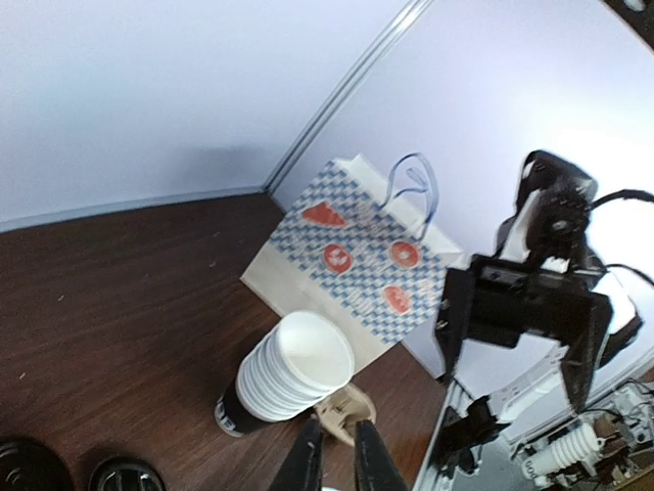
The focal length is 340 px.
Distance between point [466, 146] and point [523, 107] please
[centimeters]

Approx. 16.7 cm

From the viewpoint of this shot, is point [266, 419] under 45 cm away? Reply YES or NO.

YES

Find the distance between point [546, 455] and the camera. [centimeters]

Approx. 69.6 cm

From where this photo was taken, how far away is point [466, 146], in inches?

Approx. 28.5 in

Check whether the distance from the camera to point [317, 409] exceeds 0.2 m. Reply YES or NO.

YES

